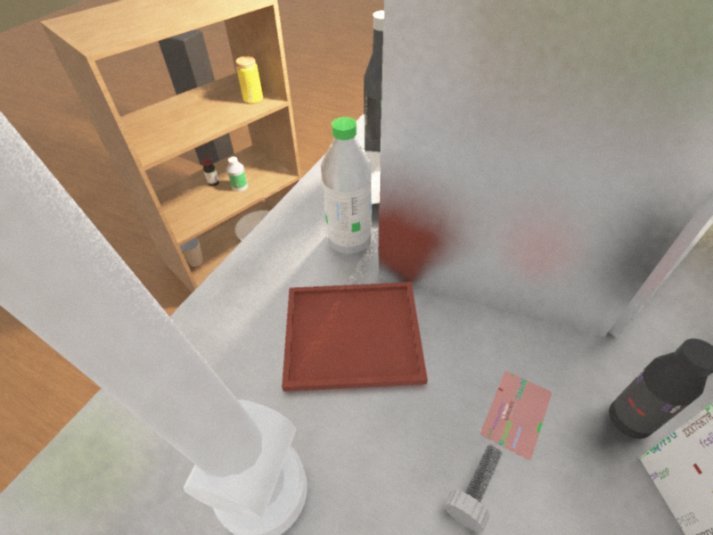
Prompt: Is the bottle near 663,389 nearer than 83 centimetres to the camera or not? Answer in JSON.
Response: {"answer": true}

Prompt: From the camera's point of view, is the card near 516,415 more than 30 centimetres away? Answer in JSON.
Response: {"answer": true}

Prompt: Looking from the camera, how much further away is the bolt near 470,500 than the point at 200,475 in centimeters? Answer in JSON.
Response: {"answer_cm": 6.3}

Prompt: Less than 100 centimetres from the camera: is that where the tray near 352,337 is? Answer in JSON.
Response: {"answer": true}

Prompt: Give the depth of the point at 359,110 relative to the camera. (in centimeters) Answer in JSON.
Response: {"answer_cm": 267.7}

Prompt: what is distance of the point at 151,299 to the camera
(in centimeters) Answer in JSON.
Response: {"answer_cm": 23.7}

Prompt: Please tell me the depth of the point at 322,477 as seen from the camera. (in centimeters) Answer in JSON.
Response: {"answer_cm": 43.7}

